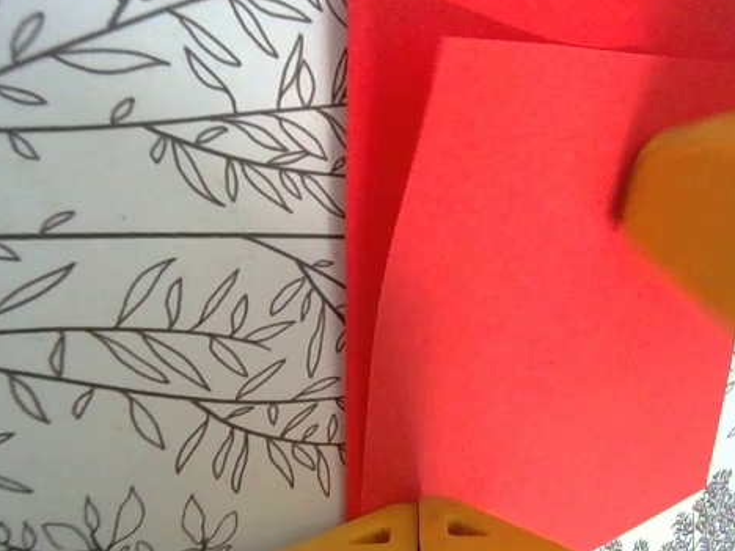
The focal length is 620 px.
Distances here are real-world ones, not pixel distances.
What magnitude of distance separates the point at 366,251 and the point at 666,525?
11.0 centimetres

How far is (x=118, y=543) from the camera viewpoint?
0.227 ft

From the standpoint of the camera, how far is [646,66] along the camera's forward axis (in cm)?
9.1

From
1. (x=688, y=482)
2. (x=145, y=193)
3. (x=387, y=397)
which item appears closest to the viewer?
(x=145, y=193)

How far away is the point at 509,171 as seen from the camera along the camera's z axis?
8.3cm

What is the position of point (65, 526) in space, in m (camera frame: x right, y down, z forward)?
(-0.032, 0.027, 0.066)

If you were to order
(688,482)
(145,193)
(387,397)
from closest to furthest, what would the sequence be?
(145,193), (387,397), (688,482)

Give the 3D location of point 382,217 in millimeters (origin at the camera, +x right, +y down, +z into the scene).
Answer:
(2, -7, 75)

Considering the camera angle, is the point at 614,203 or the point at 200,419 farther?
the point at 614,203

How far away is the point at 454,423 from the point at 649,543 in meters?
0.078

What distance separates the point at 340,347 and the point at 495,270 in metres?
0.025

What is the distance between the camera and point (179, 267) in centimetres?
6.5

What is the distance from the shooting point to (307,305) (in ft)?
0.243

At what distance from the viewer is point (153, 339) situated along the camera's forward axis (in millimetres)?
66

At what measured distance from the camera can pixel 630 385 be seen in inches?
4.37

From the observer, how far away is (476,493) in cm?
9.7

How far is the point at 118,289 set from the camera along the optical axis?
6.3 centimetres

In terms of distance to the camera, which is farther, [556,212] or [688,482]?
[688,482]

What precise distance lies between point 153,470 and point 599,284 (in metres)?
0.071

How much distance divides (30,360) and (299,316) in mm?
28

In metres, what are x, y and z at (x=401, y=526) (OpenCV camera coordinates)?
(0.004, 0.033, 0.080)

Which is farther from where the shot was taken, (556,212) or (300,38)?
(556,212)
